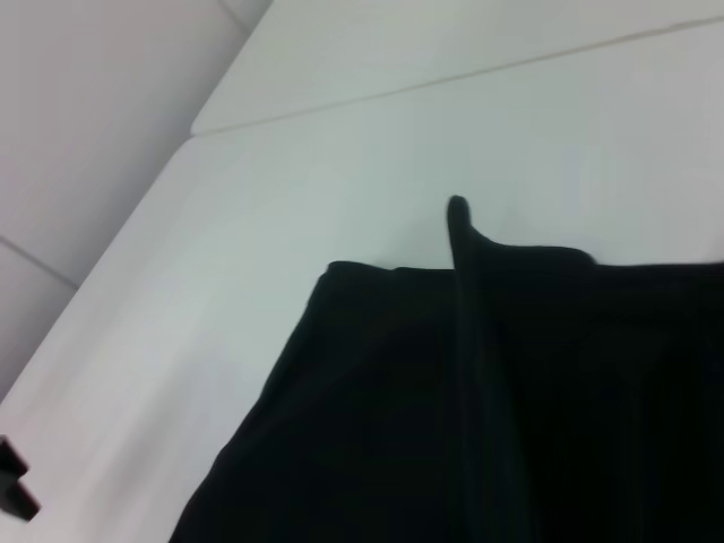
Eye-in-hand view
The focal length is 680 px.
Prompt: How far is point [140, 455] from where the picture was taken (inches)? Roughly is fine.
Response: Around 19 inches.

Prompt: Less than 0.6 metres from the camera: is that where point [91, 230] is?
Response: No.

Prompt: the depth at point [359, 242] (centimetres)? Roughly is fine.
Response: Around 45 centimetres.

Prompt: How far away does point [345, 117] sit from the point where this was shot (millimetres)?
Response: Around 571 millimetres.

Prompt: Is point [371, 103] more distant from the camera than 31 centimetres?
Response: Yes.

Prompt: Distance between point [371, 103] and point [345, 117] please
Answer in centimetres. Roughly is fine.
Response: Around 3 centimetres.

